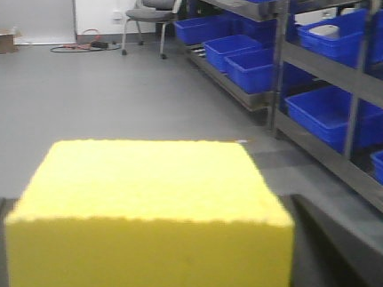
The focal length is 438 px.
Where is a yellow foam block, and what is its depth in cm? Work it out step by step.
Position in the image: (148, 237)
Endpoints: (6, 236), (293, 236)
Size in pixels = 293 - 6 = 287 px
True size ~ 4.8 cm
Depth = focal length * true size / size in pixels = 438 * 4.8 / 287 = 7.3 cm
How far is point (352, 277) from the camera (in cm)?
7.7
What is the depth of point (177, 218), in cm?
7.2
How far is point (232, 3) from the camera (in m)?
2.796
